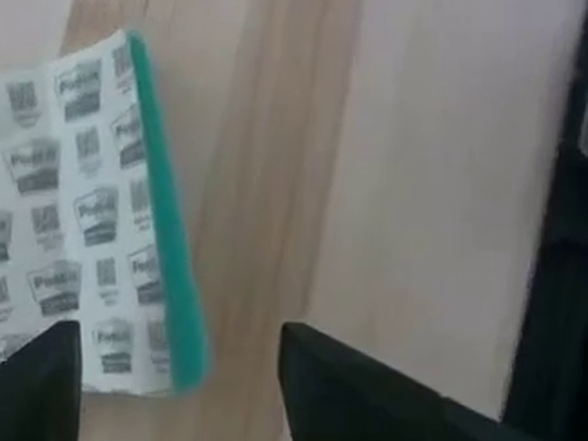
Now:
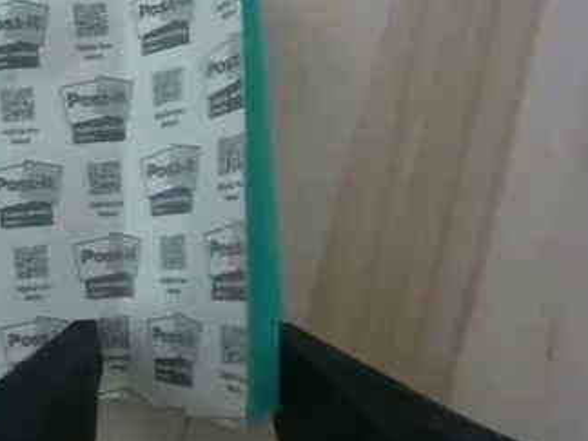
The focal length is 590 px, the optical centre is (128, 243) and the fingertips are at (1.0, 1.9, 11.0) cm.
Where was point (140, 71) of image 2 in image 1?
[65, 133]
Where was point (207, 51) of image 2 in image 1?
[115, 117]
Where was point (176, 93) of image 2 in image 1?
[95, 148]
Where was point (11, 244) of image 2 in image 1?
out of view
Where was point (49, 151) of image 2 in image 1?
out of view
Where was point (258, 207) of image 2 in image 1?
[165, 232]
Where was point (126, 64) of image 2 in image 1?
[53, 128]
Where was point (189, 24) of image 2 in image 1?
[99, 96]
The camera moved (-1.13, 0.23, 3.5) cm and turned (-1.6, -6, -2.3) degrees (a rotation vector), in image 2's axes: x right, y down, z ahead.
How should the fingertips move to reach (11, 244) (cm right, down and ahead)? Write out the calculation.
Match in image 1: out of view, so can't triangulate
Depth by eye ≈ 10.6 cm
Right of the camera = (x − centre x) × depth ÷ focal length = (11 − 128) × 10.6 ÷ 590 = -2.1 cm
Down from the camera = (y − centre y) × depth ÷ focal length = (244 − 243) × 10.6 ÷ 590 = 0.0 cm
From the fingertips = (right, down, depth) − fingertips = (-2.1, 0.0, 10.6) − (1.0, 1.9, 11.0) = (-3.1, -1.9, -0.4) cm
Between the fingers? no
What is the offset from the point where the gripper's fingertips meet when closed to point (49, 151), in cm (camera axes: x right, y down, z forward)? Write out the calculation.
Match in image 1: out of view, so can't triangulate
Depth by eye ≈ 10.6 cm
Right of the camera = (x − centre x) × depth ÷ focal length = (49 − 128) × 10.6 ÷ 590 = -1.4 cm
Down from the camera = (y − centre y) × depth ÷ focal length = (151 − 243) × 10.6 ÷ 590 = -1.7 cm
From the fingertips = (right, down, depth) − fingertips = (-1.4, -1.7, 10.6) − (1.0, 1.9, 11.0) = (-2.4, -3.6, -0.4) cm
Between the fingers? no
